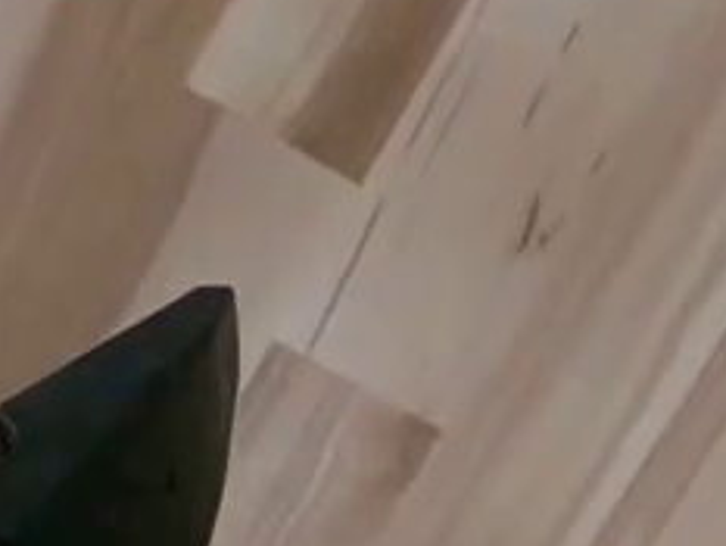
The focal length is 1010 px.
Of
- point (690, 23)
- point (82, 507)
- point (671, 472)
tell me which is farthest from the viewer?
point (671, 472)

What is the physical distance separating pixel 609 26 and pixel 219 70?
8.5 cm

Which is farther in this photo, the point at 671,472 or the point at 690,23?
the point at 671,472

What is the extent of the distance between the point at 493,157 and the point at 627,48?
0.038 m

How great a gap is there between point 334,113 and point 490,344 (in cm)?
6.3

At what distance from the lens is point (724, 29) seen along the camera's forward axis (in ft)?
0.704

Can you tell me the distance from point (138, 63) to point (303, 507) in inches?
4.21

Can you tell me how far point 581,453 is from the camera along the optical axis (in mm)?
236

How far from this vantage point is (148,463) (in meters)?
0.082

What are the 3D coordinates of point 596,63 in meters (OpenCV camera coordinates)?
(0.051, -0.046, 0.216)

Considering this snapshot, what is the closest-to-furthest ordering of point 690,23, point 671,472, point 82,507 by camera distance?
point 82,507 < point 690,23 < point 671,472

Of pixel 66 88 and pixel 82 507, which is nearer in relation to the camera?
pixel 82 507

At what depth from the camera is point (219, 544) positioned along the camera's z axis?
24.1cm

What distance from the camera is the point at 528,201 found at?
0.223 meters

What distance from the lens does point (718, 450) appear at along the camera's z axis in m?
0.236

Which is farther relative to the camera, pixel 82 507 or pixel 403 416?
pixel 403 416

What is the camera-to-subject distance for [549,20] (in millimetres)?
214

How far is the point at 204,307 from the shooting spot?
0.100 m

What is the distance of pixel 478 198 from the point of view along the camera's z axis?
0.732ft

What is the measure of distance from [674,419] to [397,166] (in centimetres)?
8.7

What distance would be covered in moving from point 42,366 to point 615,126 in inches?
5.46

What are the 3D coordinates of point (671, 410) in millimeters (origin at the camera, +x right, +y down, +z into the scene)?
(71, 31, 234)

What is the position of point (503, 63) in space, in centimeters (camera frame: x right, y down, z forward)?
(3.1, -4.6, 21.7)
